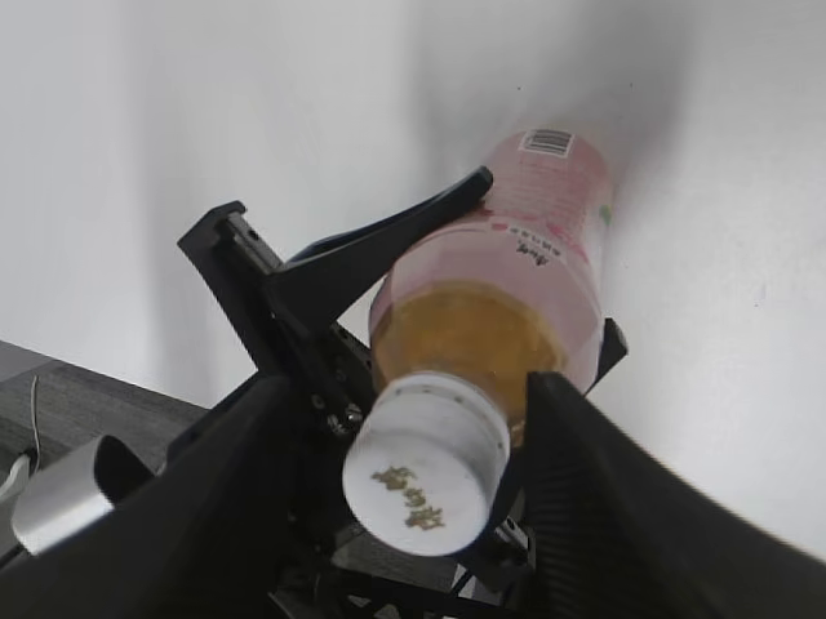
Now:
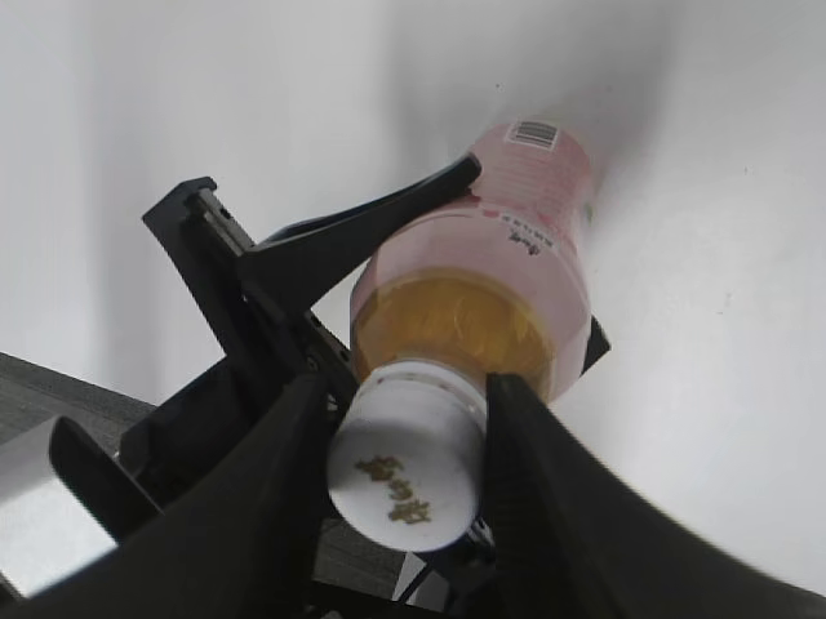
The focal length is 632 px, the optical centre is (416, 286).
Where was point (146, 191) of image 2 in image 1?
[192, 208]
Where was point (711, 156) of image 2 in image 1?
[736, 149]
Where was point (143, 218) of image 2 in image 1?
[179, 243]
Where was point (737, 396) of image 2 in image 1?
[776, 390]
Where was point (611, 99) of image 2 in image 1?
[631, 97]
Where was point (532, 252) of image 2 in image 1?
[539, 262]
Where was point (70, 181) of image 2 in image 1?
[123, 201]
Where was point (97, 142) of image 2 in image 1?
[145, 163]
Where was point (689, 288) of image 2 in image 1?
[721, 282]
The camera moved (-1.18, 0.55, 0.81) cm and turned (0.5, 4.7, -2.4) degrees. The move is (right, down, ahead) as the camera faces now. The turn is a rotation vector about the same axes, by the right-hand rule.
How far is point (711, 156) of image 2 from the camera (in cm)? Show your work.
Match in image 1: (736, 149)
Lens distortion: small
With the camera's turn undone = (736, 149) rotated by (-0.5, -4.7, 2.4) degrees = (678, 172)
Disparity in x = 678 - 711 = -33 px
Pixels from centre = 678 - 416 = 262 px
Depth = (focal length * move right - pixels from centre * move ahead) / disparity = (632 * (-1.18) - 262 * 0.81) / (-33) = (-745.76 - 212.22) / (-33) = -957.98 / (-33) = 29.0 cm
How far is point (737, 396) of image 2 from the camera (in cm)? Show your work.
Match in image 1: (776, 390)
Lens distortion: small
With the camera's turn undone = (776, 390) rotated by (-0.5, -4.7, 2.4) degrees = (706, 405)
Disparity in x = 706 - 737 = -31 px
Pixels from centre = 706 - 416 = 290 px
Depth = (focal length * move right - pixels from centre * move ahead) / disparity = (632 * (-1.18) - 290 * 0.81) / (-31) = (-745.76 - 234.9) / (-31) = -980.66 / (-31) = 31.6 cm
